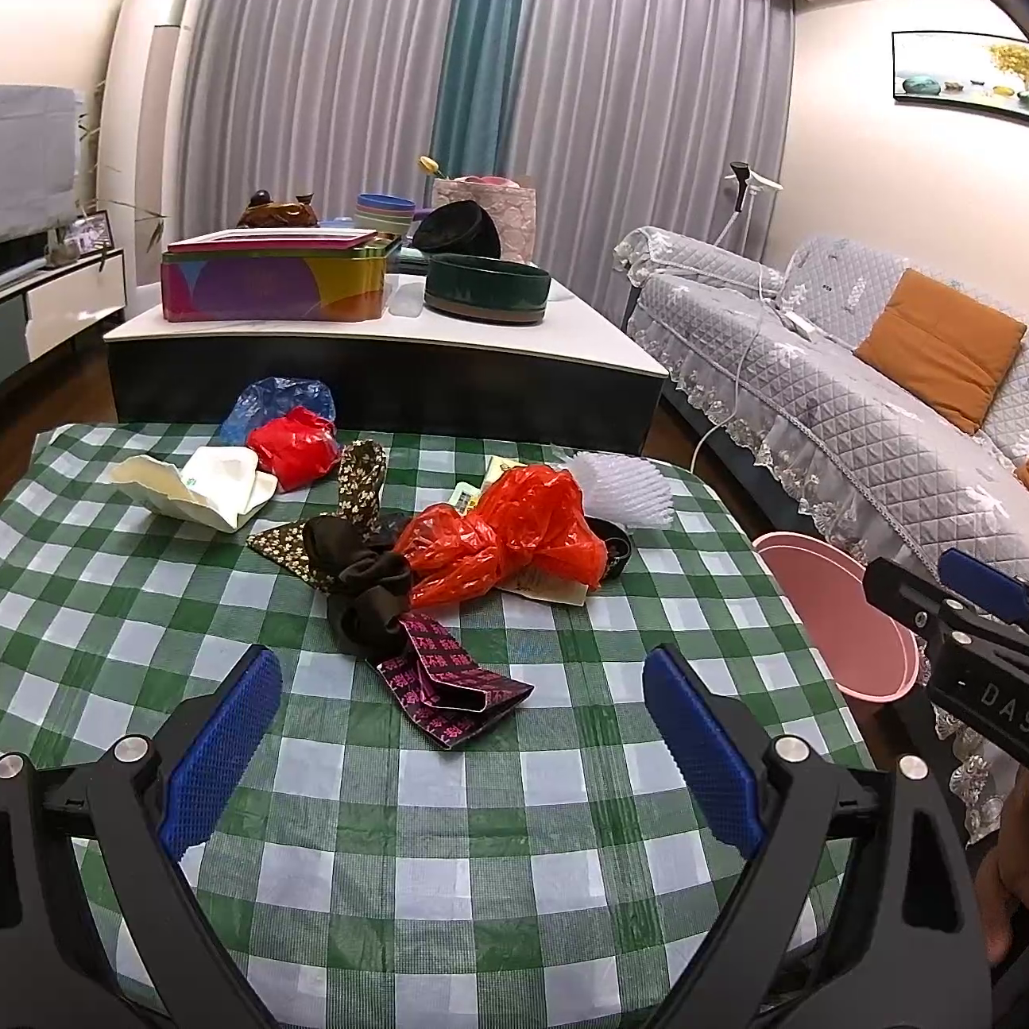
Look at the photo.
Which direction, right or left, gets the dark bowl at pixel [462, 284] over to the red bag at pixel [294, 446]? -> Left
When the checked cloth at pixel [541, 872] is moved to the red bag at pixel [294, 446], does it go right or left in the photo? -> Left
The dark bowl at pixel [462, 284] is the goal; which way does the checked cloth at pixel [541, 872] move relative to the camera: farther or closer? -> Farther
Which vertical direction in the frame gets the red bag at pixel [294, 446] over to the dark bowl at pixel [462, 284]? -> Up
In this photo, which way must the dark bowl at pixel [462, 284] travel vertically to reach the checked cloth at pixel [541, 872]: up or down? -> Down
